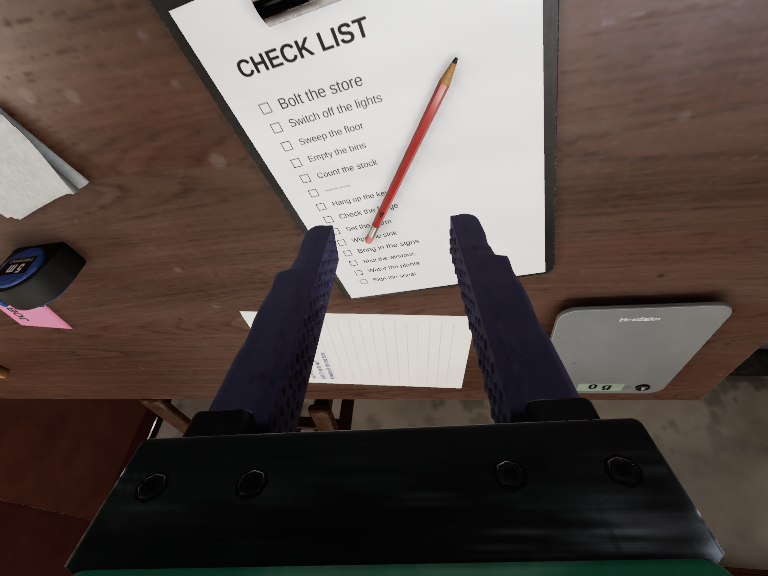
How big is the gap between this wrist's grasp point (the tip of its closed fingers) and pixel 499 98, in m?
0.160

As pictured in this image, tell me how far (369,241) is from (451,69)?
0.540ft

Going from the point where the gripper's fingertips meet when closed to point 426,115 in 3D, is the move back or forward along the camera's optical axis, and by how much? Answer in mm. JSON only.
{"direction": "forward", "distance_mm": 102}

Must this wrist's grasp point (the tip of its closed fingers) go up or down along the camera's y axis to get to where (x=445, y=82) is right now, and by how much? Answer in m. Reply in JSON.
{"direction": "up", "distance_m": 0.109}

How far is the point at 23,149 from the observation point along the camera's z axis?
0.322 m

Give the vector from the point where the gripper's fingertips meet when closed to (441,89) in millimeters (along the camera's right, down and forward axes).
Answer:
(33, -107, 87)

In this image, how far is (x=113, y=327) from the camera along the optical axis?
1.847 ft

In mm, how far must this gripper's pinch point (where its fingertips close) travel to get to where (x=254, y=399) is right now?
99

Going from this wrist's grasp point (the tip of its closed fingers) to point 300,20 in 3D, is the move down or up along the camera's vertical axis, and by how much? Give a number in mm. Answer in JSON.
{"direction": "up", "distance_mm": 138}

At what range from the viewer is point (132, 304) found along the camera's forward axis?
1.673ft

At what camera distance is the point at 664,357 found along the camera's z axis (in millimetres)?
483

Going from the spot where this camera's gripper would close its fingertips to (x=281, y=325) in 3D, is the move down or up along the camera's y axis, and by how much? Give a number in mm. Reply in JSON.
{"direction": "down", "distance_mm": 31}

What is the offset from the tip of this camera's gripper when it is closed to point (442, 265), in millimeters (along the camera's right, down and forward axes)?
(56, -2, 232)

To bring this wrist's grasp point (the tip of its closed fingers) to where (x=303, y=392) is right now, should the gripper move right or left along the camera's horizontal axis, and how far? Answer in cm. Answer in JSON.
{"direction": "left", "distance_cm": 2.5}

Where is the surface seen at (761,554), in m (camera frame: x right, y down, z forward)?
(1.322, 0.933, 1.379)

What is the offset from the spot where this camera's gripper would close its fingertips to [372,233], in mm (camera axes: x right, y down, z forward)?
(-14, -29, 193)

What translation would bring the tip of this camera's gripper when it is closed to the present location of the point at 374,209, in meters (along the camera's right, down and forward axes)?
(-0.012, -0.048, 0.180)

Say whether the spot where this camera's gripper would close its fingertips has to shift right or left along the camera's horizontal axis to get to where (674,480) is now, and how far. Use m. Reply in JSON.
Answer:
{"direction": "right", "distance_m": 0.035}
